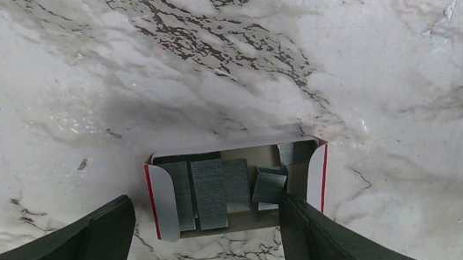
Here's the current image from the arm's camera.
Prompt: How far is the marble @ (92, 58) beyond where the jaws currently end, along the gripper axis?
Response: 2.6 centimetres

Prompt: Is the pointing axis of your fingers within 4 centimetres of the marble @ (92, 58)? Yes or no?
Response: no

